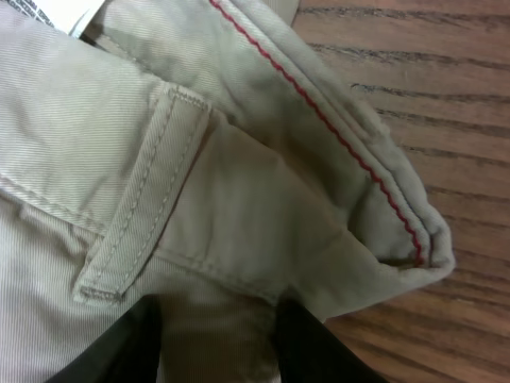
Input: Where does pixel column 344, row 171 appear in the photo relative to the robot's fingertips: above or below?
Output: Above.
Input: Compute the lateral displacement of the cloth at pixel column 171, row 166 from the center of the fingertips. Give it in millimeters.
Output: Left 12 millimetres.
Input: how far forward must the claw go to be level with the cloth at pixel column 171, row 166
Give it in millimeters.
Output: Approximately 17 millimetres.
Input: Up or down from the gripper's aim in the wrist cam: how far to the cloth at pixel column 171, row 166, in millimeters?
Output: Up 37 millimetres.
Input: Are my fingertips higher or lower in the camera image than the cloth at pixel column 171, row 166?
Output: Lower.
